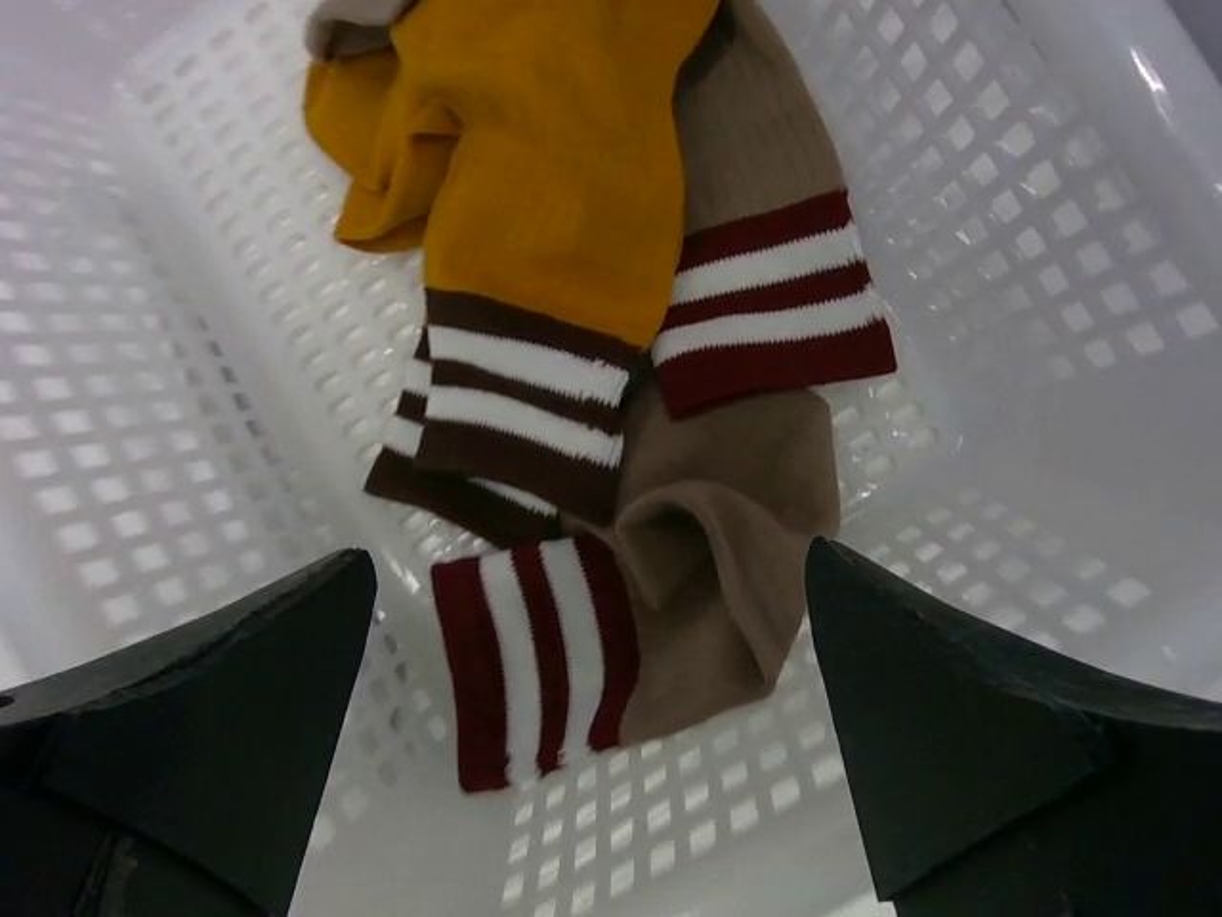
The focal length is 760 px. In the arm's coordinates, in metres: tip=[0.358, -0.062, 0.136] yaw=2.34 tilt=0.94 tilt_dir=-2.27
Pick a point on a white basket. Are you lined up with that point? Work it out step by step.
White basket: at (201, 354)
Going straight down, the gripper lands at: (629, 545)
Offset right in the picture ≈ -0.145 m
Offset up in the picture ≈ 0.063 m
Picture right, in the arm's axes = (cos(yaw), sin(yaw)) = (cos(2.34), sin(2.34)) = (-0.696, 0.718)
Picture up, in the arm's axes = (-sin(yaw), cos(yaw)) = (-0.718, -0.696)
Move = offset right × picture right + offset up × picture up = -0.145 × (-0.696, 0.718) + 0.063 × (-0.718, -0.696) = (0.056, -0.148) m
Goal = tip + move = (0.358, -0.062) + (0.056, -0.148) = (0.414, -0.210) m
Distance to move = √(0.056² + (-0.148)²) = 0.158 m
Lined up (within 0.02 m)? 0.158 ≥ 0.02, so no
